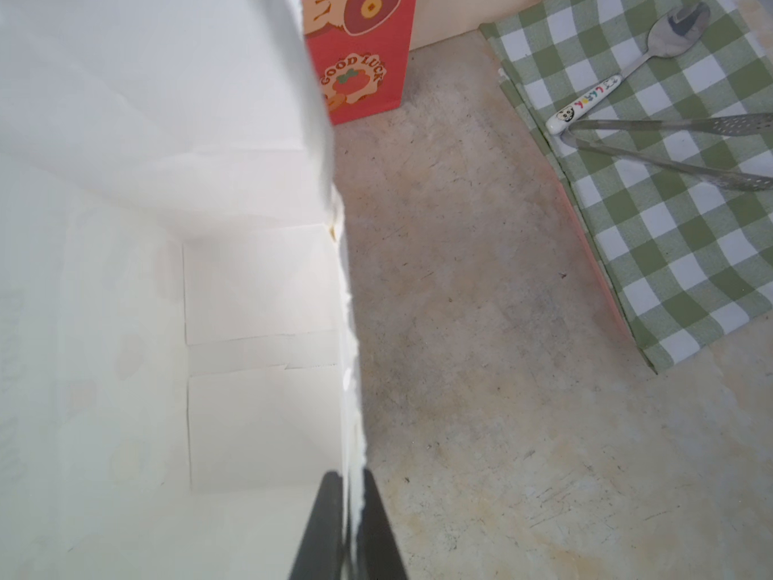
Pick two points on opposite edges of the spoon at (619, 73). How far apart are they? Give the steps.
Real size ≈ 18.2 cm
Opposite edges: (547, 128), (708, 8)
Size in pixels = √((708 - 547)² + (128 - 8)²) = 201 px
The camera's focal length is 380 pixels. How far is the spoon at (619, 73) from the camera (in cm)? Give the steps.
Depth = focal length · real size / size in pixels = 380 · 18.2 / 201 = 34.4 cm
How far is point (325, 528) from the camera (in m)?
0.07
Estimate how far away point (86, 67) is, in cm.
10.7
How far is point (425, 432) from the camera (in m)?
0.32
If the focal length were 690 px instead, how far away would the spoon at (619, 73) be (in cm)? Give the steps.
Depth = focal length · real size / size in pixels = 690 · 18.2 / 201 = 62.5 cm
